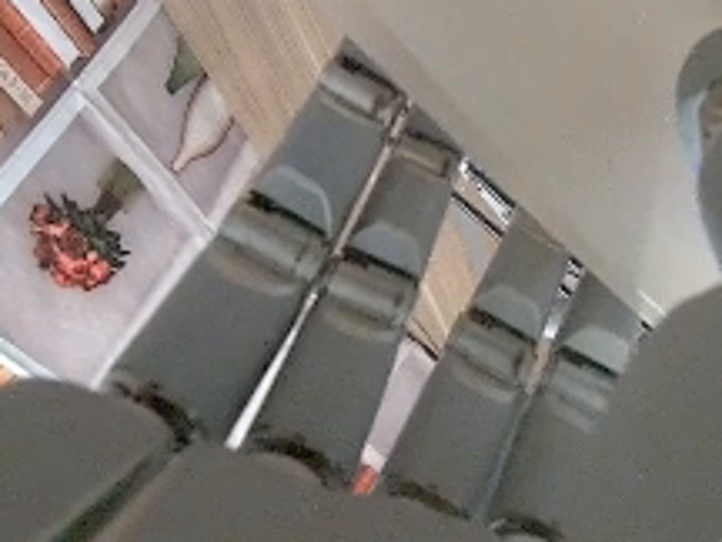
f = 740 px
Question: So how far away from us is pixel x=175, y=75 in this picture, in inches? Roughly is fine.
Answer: 29 inches

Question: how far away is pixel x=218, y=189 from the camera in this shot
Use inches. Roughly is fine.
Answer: 32 inches

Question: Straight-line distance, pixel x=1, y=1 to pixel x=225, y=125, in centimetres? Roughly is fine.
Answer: 23 centimetres

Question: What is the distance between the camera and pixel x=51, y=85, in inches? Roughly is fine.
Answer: 26 inches

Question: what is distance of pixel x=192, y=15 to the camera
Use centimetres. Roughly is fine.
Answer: 70 centimetres

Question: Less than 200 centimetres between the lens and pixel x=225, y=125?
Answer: Yep

